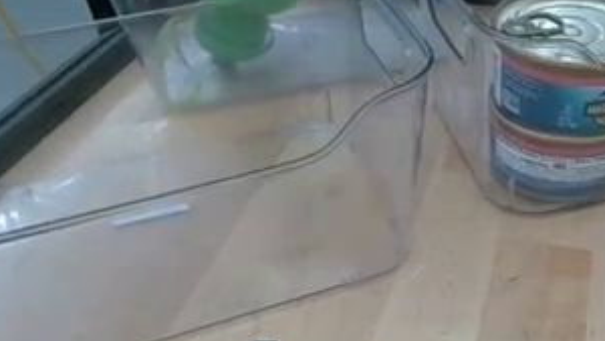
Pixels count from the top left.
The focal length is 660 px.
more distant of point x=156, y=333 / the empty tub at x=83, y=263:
point x=156, y=333
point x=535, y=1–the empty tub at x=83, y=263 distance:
10.0 in
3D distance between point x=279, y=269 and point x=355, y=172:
2.3 in
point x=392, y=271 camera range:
12.7 in
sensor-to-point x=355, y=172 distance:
11.0 in
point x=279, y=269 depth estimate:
11.7 in
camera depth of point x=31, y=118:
18.1 in
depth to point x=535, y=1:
13.5 in
